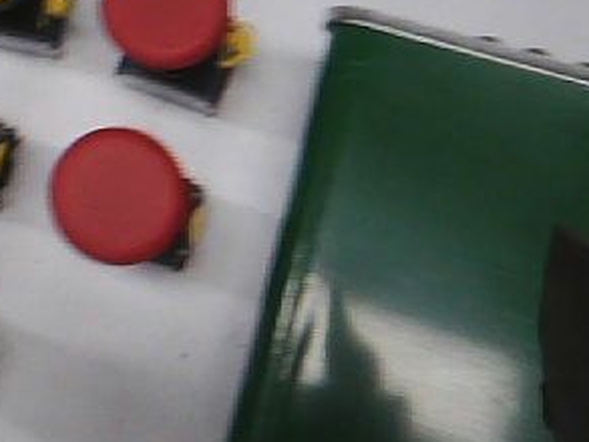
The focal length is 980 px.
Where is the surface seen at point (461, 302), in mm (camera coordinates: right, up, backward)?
(44, -21, -272)

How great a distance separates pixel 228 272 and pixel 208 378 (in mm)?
35

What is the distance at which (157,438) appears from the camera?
0.332 m

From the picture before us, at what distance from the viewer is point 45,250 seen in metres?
0.337

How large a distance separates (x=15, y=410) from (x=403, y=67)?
0.171m

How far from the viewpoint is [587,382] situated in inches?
3.97

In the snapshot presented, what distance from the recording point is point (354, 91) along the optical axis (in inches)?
10.90

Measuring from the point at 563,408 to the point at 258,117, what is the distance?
0.814ft

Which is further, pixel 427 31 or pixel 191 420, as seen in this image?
pixel 191 420

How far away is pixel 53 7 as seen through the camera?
0.309 metres

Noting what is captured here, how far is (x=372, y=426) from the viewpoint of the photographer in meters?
0.268

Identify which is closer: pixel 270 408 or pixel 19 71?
pixel 270 408

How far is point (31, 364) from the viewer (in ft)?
1.093

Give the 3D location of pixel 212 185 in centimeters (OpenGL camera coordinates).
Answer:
(-2.8, 1.2, -34.1)

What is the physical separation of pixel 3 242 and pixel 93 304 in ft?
0.126

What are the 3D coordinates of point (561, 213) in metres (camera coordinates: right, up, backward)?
(0.071, 0.003, -0.276)

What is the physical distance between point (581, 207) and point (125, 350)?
15.3 cm

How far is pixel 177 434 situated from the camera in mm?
332

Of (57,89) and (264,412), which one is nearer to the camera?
(264,412)

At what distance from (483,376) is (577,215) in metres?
0.050

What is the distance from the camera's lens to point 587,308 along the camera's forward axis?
3.98 inches
